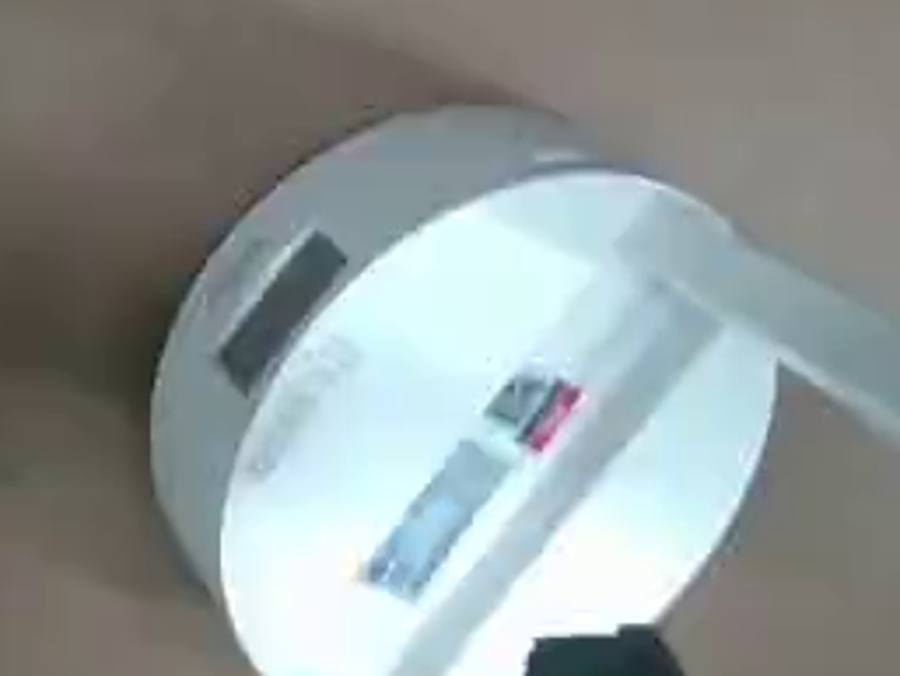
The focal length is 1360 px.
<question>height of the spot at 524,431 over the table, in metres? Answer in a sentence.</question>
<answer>Relative to the table, the height of the spot at 524,431 is 0.030 m.</answer>
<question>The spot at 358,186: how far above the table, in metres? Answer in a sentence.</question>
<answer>The spot at 358,186 is 0.015 m above the table.</answer>
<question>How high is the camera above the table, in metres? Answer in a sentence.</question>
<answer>The lens's height over the table is 0.208 m.</answer>
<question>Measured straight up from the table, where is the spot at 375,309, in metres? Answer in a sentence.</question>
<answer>Relative to the table, the height of the spot at 375,309 is 0.036 m.</answer>
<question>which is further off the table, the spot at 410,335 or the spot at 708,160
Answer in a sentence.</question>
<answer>The one that's higher is the spot at 410,335.</answer>
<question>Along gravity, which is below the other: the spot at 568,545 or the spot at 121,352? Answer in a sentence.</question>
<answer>Of the spot at 568,545 and the spot at 121,352, the spot at 121,352 is lower.</answer>
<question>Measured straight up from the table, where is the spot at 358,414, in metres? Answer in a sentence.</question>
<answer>The spot at 358,414 is 0.036 m above the table.</answer>
